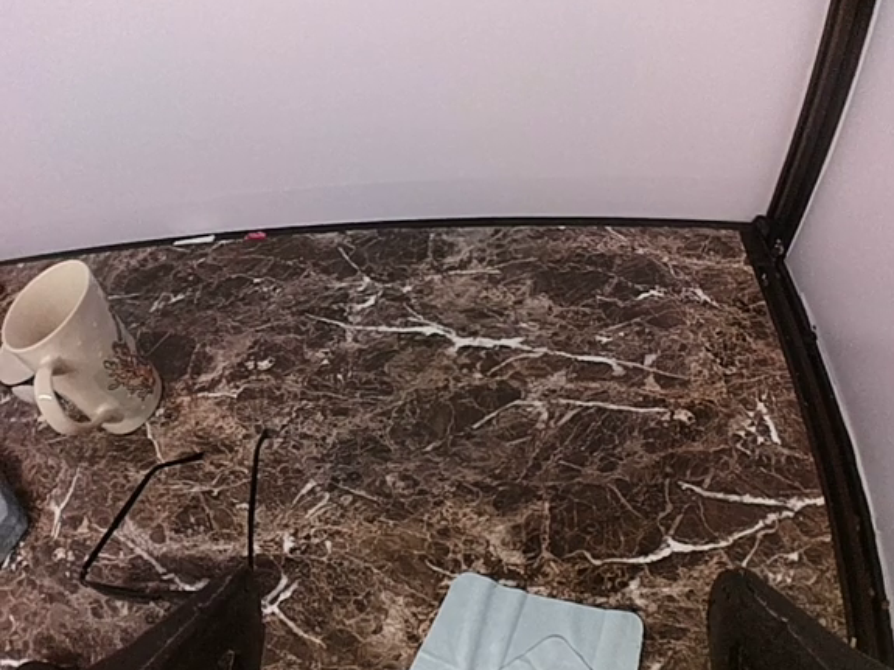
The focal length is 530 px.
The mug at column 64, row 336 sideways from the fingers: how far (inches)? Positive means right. -12
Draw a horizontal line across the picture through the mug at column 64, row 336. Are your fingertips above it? No.
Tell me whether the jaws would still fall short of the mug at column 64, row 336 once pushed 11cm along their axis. Yes.
